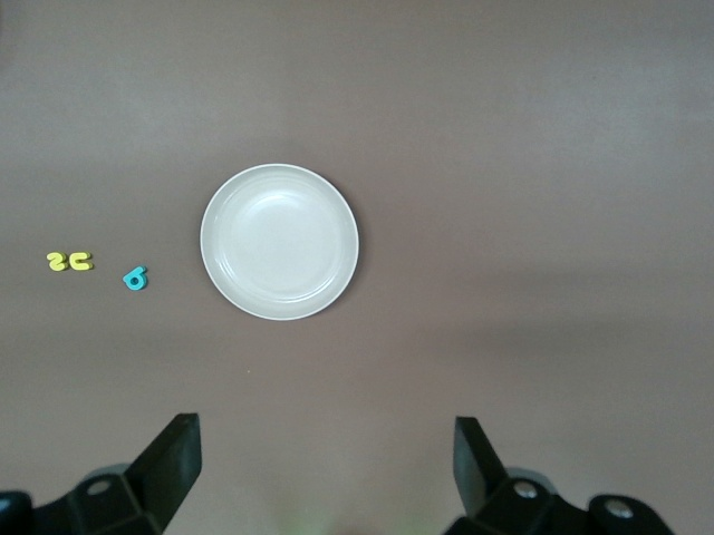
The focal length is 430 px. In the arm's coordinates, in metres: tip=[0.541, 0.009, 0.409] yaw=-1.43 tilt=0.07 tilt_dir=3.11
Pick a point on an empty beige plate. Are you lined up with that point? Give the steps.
Empty beige plate: pixel (279, 241)
Where the gripper would land: (351, 259)
Error right in the picture ≈ -0.093 m
Error up in the picture ≈ 0.021 m
Picture right, in the arm's axes = (cos(yaw), sin(yaw)) = (cos(-1.43), sin(-1.43)) = (0.140, -0.990)
Picture up, in the arm's axes = (-sin(yaw), cos(yaw)) = (0.990, 0.140)
Move = error right · picture right + error up · picture up = -0.093 · (0.140, -0.990) + 0.021 · (0.990, 0.140) = (0.008, 0.095) m
Goal = tip + move = (0.541, 0.009) + (0.008, 0.095) = (0.549, 0.104) m
Length of the move = √(0.008² + 0.095²) = 0.095 m
Lined up (within 0.02 m)? 0.095 ≥ 0.02, so no
